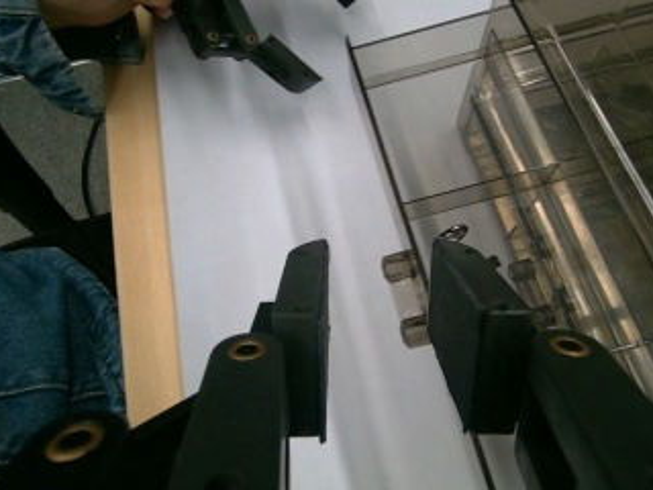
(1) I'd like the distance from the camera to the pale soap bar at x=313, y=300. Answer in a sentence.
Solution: I don't see the pale soap bar anywhere in the frame.
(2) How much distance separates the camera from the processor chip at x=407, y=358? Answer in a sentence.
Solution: This image doesn't seem to have a processor chip in it.
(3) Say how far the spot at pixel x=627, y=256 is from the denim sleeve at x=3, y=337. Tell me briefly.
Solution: ~32.1 cm
